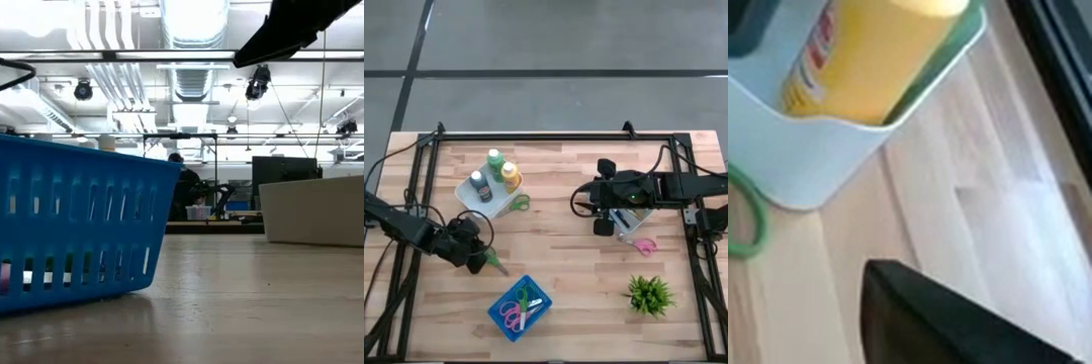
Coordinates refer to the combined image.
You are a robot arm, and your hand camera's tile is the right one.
How much distance separates the camera from the spot at pixel (756, 195)? Answer in a sentence.
Answer:
From where the picture was taken, the spot at pixel (756, 195) is about 406 mm away.
The spot at pixel (961, 195) and the spot at pixel (741, 325): which is further from the camera? Answer in a sentence.
Answer:
Of the spot at pixel (961, 195) and the spot at pixel (741, 325), the one with the larger depth is the spot at pixel (961, 195).
What distance separates the spot at pixel (981, 3) from the camera? Tell me briefly.
Answer:
The spot at pixel (981, 3) sits 389 mm from the camera.
What's the z-distance of the spot at pixel (961, 190) from the camera? Answer in a sentence.
Answer:
The spot at pixel (961, 190) is at a depth of 484 mm.
How much distance separates the camera from the spot at pixel (784, 335)? Answer in a sentence.
Answer:
Seen from the camera, the spot at pixel (784, 335) lies at a depth of 373 mm.
Distance of the spot at pixel (883, 295) from the lens? Answer in a sentence.
Answer:
The photo places the spot at pixel (883, 295) at a depth of 109 mm.
I'd like to know the distance between the spot at pixel (741, 325) and the spot at pixel (961, 195). Answer in a sentence.
Answer:
The direct distance between the spot at pixel (741, 325) and the spot at pixel (961, 195) works out to 165 mm.
